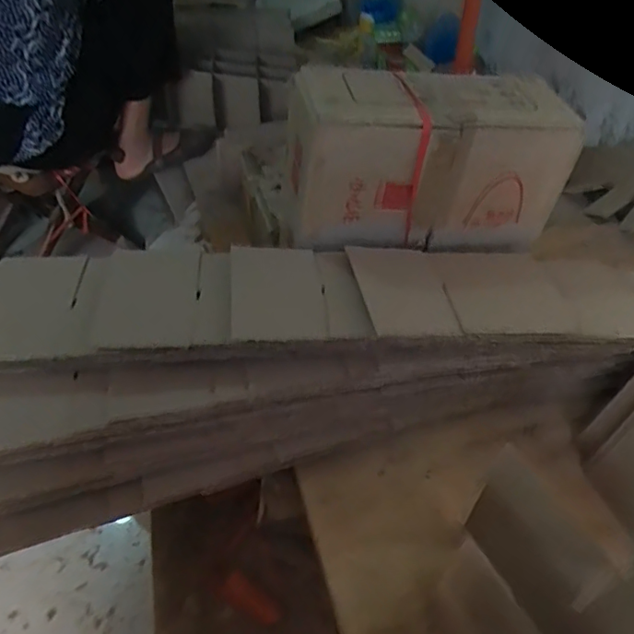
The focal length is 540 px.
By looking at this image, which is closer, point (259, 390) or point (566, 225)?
point (259, 390)

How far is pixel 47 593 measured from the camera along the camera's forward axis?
77.2cm

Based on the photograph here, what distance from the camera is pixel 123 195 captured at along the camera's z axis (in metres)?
1.41

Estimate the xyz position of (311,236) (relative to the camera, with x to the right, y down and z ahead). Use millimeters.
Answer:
(-6, -83, 557)

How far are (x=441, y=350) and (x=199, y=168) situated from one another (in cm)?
78.9

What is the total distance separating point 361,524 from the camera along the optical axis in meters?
0.51

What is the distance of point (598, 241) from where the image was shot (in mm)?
844

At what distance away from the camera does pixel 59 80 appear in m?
0.95

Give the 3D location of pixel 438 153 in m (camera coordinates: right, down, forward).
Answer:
(0.114, -0.154, 0.513)

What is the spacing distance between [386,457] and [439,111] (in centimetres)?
34.1

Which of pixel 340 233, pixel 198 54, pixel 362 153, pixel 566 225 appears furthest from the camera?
pixel 198 54

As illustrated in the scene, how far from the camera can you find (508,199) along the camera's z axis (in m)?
0.57

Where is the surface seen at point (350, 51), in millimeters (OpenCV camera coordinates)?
(102, -806, 1650)

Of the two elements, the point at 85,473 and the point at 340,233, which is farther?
the point at 340,233

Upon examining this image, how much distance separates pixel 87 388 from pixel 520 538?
390 millimetres

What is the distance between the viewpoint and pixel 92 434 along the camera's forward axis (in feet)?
1.48

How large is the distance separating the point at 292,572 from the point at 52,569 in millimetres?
446

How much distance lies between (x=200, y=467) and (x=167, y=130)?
944mm

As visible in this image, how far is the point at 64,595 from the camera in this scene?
0.78 metres

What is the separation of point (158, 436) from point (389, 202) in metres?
0.31

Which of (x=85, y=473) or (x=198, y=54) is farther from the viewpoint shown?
(x=198, y=54)

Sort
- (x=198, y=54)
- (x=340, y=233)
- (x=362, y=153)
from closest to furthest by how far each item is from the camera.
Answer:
1. (x=362, y=153)
2. (x=340, y=233)
3. (x=198, y=54)

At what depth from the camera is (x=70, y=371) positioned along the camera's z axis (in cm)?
47.4
